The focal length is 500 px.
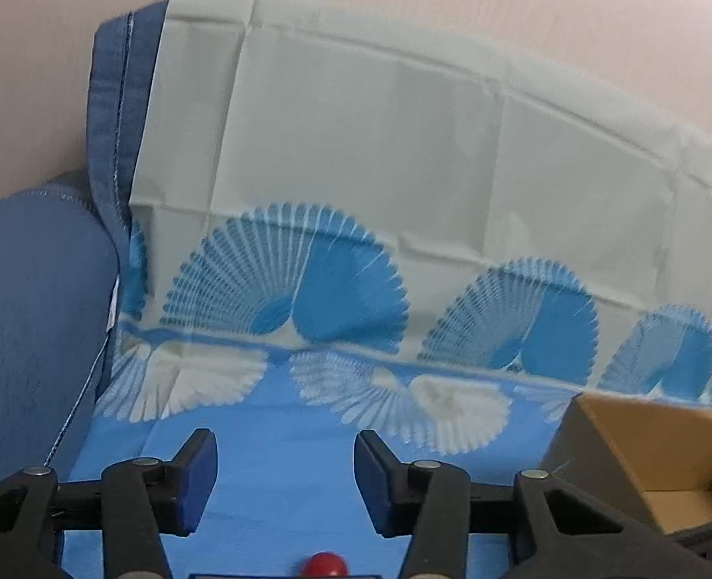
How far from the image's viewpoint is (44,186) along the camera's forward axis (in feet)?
1.658

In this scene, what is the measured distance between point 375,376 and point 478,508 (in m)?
0.484

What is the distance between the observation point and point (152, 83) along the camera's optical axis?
0.490 meters

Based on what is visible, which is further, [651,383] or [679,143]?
[651,383]

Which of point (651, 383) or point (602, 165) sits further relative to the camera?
point (651, 383)

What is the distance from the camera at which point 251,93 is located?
502 mm

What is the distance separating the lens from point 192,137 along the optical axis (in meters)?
0.496

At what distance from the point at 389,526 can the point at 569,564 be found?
0.148ft

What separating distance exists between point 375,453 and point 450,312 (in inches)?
18.85

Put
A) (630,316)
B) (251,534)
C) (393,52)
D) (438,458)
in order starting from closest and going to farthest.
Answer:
(251,534), (438,458), (393,52), (630,316)

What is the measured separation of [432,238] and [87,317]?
0.380m

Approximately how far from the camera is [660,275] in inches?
25.67

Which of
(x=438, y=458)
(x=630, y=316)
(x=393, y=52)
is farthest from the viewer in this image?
(x=630, y=316)

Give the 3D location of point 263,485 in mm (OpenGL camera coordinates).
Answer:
(-74, -160, -378)

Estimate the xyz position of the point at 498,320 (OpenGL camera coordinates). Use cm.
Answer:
(18.0, -3.7, -60.4)

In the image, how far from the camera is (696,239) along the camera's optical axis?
65.6 centimetres

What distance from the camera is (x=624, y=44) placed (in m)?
0.709

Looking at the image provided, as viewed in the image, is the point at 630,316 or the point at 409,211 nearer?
the point at 409,211

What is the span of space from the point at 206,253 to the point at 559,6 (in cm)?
68.6

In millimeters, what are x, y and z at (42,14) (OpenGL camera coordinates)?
(-461, 440, -560)

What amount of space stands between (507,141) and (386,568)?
0.484m

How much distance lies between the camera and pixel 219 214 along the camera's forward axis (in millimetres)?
504

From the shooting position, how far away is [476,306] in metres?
0.591
